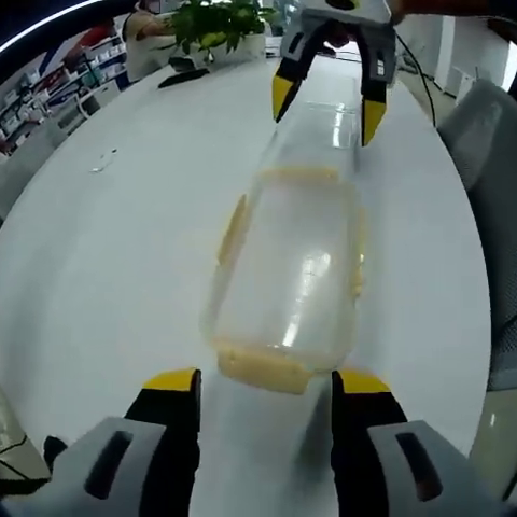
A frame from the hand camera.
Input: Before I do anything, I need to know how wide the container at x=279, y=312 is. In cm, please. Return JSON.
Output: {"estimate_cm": 12.0}
